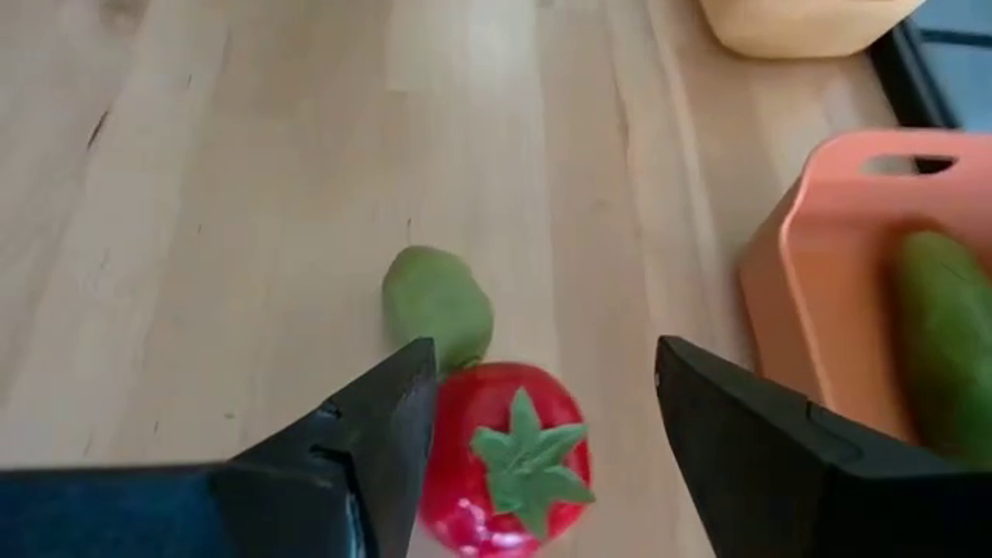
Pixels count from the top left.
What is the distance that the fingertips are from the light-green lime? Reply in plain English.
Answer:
I estimate 4.1 in.
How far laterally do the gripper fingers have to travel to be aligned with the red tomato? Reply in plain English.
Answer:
For the red tomato: 0.3 in left.
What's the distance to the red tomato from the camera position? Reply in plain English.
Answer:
6.3 in or so.
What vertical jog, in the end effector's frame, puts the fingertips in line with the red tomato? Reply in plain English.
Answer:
Approximately 2.0 in down.
